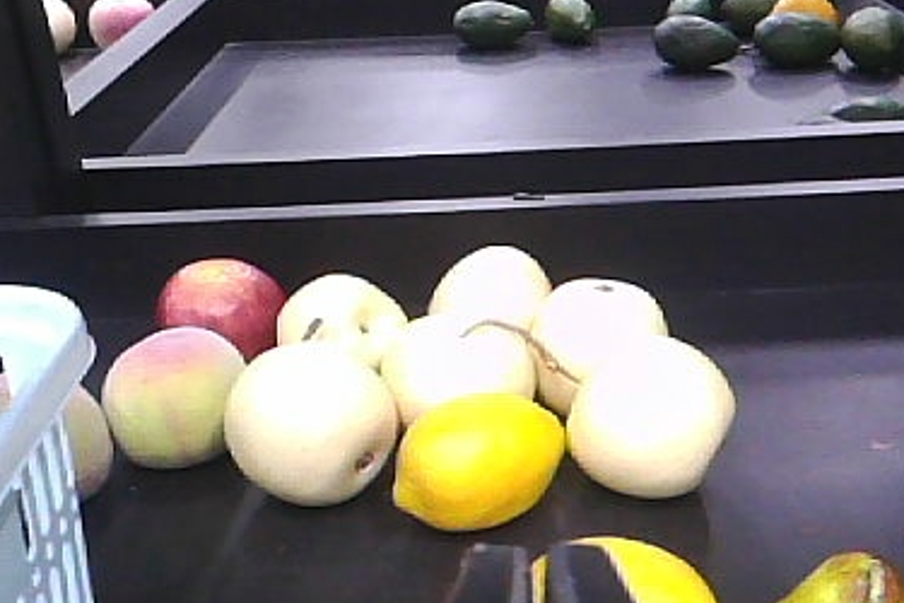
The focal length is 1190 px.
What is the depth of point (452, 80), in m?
1.374
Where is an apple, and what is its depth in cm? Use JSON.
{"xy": [309, 420], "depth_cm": 58.5}
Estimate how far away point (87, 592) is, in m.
0.517
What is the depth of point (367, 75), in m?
1.411
